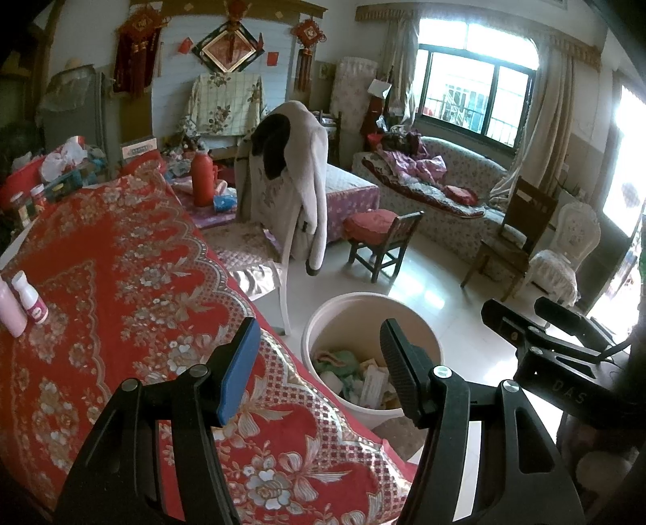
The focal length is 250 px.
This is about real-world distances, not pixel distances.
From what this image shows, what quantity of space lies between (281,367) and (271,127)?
81.9 cm

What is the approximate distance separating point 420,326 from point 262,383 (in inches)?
13.31

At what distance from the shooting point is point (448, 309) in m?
1.518

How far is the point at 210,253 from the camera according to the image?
49.1cm

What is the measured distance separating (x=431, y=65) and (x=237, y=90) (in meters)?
2.641

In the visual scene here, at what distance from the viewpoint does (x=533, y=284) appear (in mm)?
1840

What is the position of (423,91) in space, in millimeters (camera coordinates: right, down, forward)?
(1457, -2427, 2657)

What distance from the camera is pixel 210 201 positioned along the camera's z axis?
4.187 feet

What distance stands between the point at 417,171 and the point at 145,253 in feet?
8.302

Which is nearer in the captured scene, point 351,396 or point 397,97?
point 351,396

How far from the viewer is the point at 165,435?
0.200 m

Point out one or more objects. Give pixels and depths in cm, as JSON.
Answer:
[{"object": "woven red tablecloth", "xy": [121, 282], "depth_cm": 37.6}]

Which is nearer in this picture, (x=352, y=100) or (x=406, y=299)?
(x=406, y=299)

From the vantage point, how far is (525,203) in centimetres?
138.6

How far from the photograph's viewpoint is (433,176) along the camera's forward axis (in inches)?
92.06

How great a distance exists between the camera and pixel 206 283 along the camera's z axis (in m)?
0.416

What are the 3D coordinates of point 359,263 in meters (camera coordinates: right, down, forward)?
(0.287, -0.004, 1.798)

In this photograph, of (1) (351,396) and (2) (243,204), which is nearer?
(1) (351,396)
